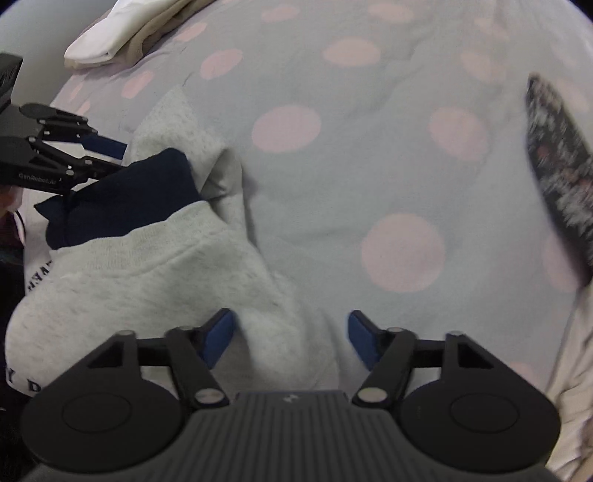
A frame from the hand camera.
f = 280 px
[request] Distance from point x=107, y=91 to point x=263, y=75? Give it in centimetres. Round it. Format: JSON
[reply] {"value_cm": 36}
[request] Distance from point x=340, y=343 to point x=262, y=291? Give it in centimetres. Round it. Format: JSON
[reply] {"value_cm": 10}
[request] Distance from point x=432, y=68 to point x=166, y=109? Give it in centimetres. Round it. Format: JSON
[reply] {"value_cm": 31}
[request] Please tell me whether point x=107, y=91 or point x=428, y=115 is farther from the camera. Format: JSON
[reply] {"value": "point x=107, y=91"}
